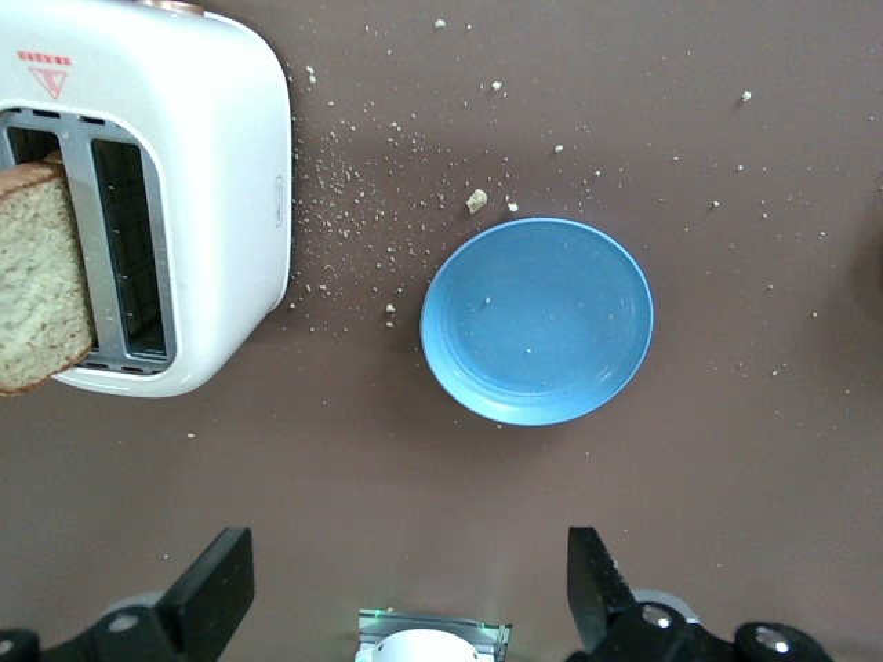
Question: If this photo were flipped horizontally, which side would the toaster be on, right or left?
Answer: right

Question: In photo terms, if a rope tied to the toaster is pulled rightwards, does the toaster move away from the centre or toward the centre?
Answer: toward the centre

